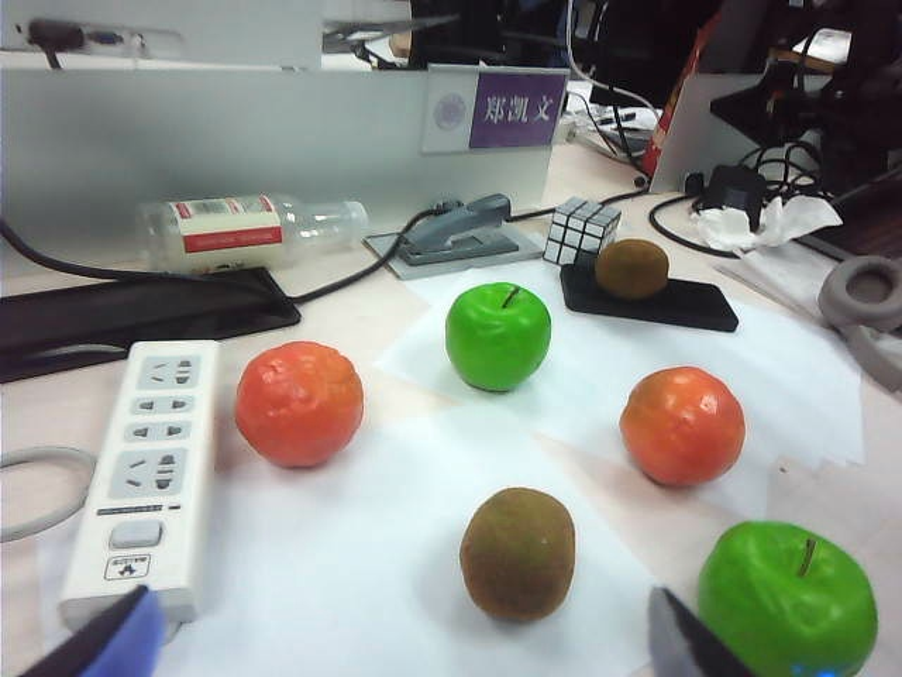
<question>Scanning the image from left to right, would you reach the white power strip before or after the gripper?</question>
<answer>Before</answer>
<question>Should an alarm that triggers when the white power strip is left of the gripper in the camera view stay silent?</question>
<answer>No</answer>
